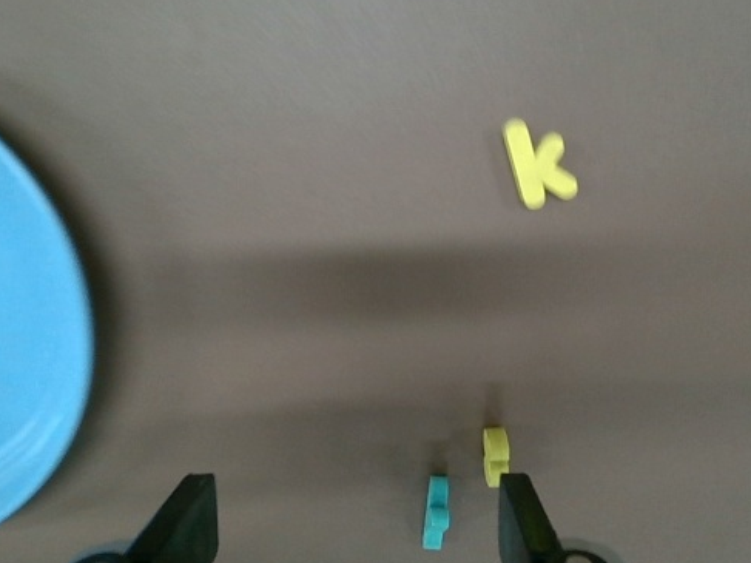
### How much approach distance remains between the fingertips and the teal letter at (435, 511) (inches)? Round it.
3

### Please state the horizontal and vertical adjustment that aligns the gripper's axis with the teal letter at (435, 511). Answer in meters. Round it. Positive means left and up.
(-0.03, -0.05)

